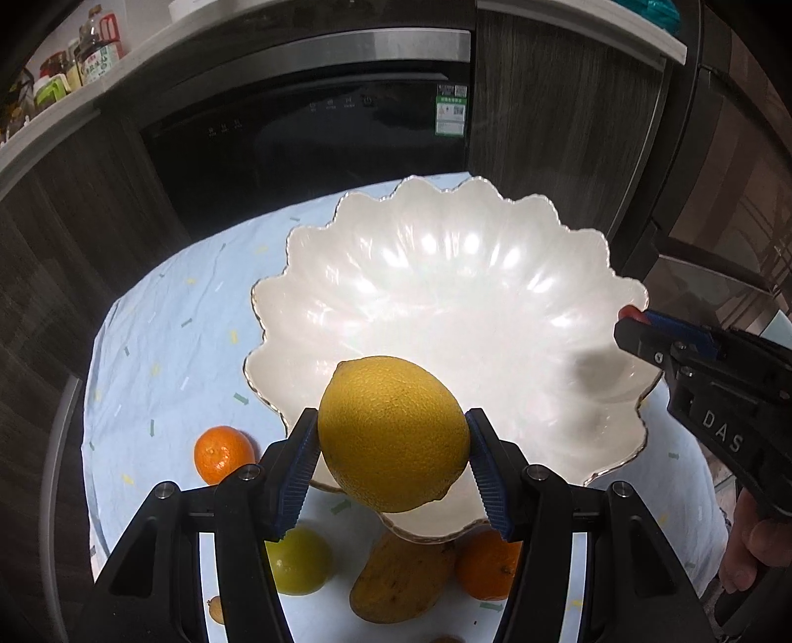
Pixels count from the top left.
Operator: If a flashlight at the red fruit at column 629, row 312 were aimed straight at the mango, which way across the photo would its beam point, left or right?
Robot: left
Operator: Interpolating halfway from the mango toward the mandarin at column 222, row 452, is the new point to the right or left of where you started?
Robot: left
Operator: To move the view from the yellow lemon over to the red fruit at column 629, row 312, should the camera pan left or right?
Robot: right
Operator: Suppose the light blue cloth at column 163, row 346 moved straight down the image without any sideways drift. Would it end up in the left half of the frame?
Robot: yes
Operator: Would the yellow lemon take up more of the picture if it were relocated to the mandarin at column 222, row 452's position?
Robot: no
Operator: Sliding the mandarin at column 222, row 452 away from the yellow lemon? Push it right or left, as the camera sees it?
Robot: left
